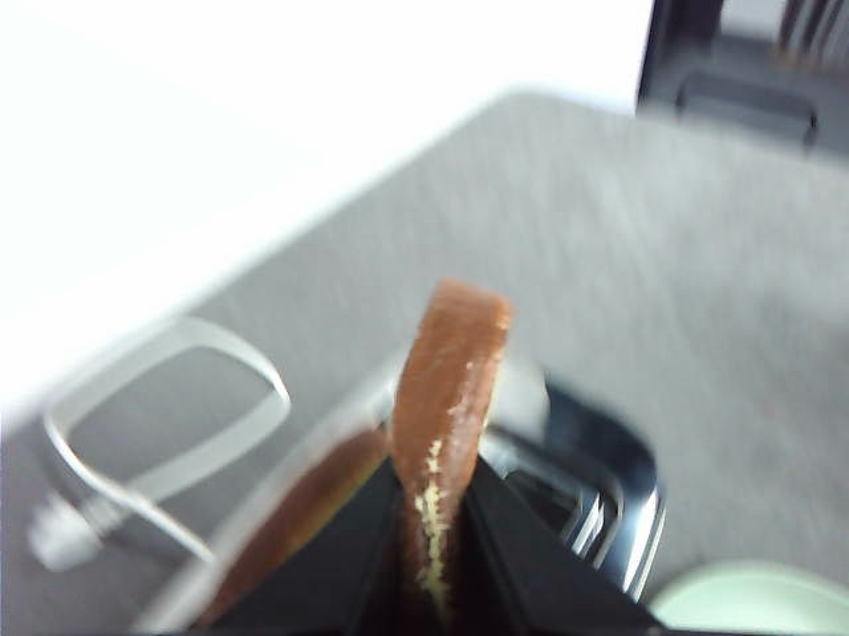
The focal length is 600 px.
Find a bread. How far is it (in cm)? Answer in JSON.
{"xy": [446, 383], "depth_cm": 10.0}
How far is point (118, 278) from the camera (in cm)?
58.1
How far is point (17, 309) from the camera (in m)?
0.51
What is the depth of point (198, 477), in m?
0.50
